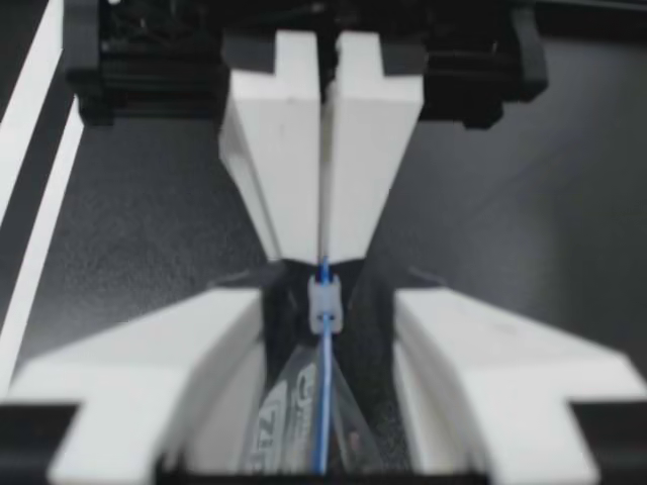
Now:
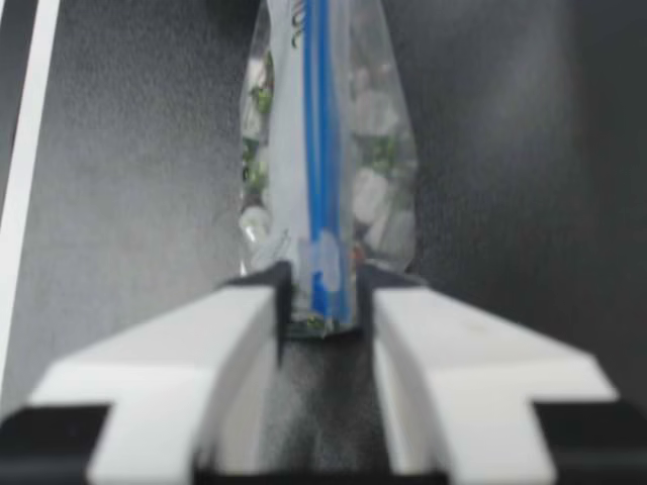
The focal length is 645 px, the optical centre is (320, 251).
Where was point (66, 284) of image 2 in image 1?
out of view
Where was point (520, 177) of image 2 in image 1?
out of view
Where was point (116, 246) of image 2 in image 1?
out of view
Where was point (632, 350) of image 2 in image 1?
out of view
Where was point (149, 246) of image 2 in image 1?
out of view
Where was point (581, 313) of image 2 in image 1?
out of view
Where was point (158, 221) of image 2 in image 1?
out of view
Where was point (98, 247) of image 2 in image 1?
out of view
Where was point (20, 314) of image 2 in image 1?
out of view
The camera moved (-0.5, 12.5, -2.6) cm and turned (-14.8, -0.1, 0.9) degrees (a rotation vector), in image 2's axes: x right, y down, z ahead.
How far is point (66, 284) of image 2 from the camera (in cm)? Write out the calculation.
In image 1: out of view, so can't triangulate
Depth: about 29.2 cm
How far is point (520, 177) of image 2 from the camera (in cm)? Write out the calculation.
In image 1: out of view, so can't triangulate
Depth: about 32.6 cm
